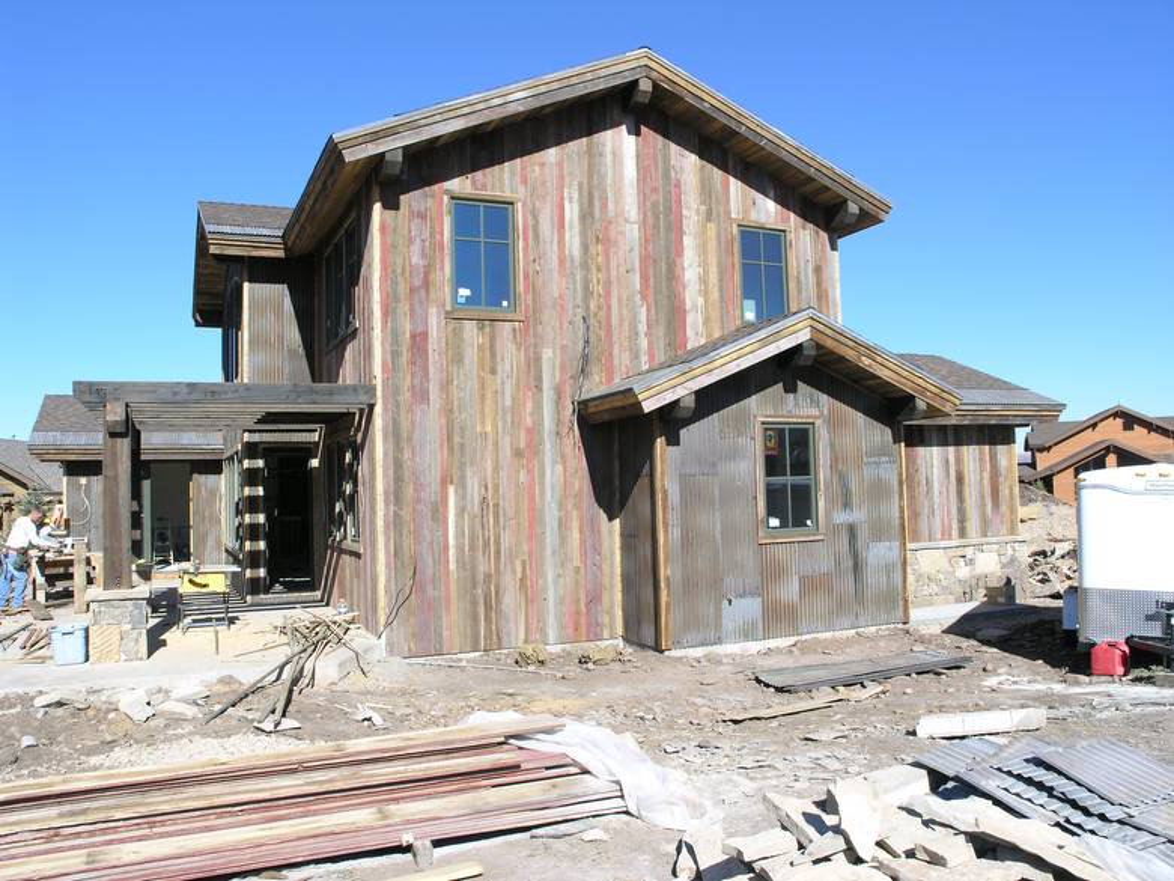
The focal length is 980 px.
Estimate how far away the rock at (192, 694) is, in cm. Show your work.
Edge pixels: (170, 696), (208, 690)
Physical size ≈ 35.4 cm
Size in the image = √((208 − 170)² + (696 − 690)²) = 38 px
Depth = focal length × physical size / size in the image = 980 × 35.4 / 38 = 912.9 cm
